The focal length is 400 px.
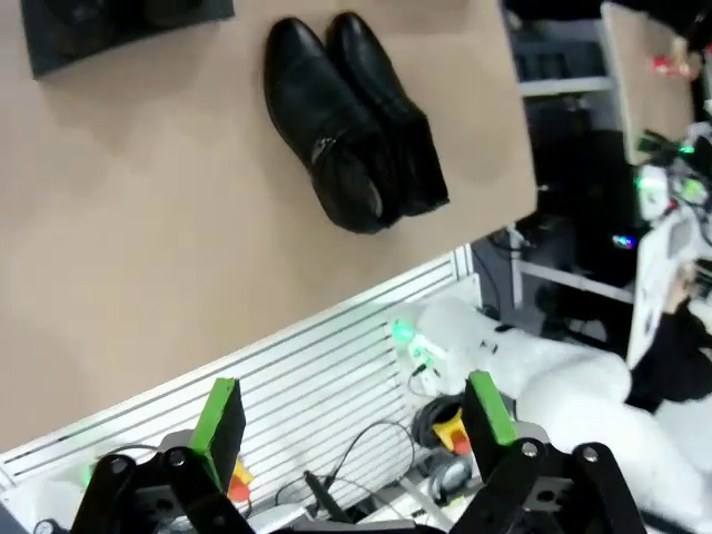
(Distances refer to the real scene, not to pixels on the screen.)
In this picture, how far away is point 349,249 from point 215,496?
18.09 inches

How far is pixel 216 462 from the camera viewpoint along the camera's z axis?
10.5 centimetres

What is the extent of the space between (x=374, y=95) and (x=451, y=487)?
890 millimetres

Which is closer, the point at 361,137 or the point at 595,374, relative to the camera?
the point at 361,137

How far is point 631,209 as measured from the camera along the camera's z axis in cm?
135.0

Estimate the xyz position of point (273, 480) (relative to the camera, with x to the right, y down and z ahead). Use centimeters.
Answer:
(-16.0, 40.3, 70.7)

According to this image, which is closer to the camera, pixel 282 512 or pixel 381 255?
pixel 381 255

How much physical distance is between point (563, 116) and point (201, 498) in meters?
2.489

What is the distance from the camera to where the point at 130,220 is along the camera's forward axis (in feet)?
1.275

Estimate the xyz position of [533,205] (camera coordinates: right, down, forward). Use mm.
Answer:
(344, -131, 721)

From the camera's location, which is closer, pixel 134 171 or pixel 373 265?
pixel 134 171

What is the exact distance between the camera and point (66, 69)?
12.24 inches

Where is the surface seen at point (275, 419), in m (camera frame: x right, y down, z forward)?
(-0.144, 0.264, 0.685)

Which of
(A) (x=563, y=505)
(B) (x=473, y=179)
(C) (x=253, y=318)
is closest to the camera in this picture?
(A) (x=563, y=505)

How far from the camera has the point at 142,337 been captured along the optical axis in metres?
0.419

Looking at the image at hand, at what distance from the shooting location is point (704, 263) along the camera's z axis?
205.0 cm

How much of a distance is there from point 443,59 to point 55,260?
59.1cm

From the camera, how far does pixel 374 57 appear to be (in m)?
0.439

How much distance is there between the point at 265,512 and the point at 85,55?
2.601 ft

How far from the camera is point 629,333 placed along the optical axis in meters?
1.888

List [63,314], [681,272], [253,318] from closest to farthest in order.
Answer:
[63,314]
[253,318]
[681,272]

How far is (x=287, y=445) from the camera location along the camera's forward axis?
2.322ft

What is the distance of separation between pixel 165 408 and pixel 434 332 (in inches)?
19.83
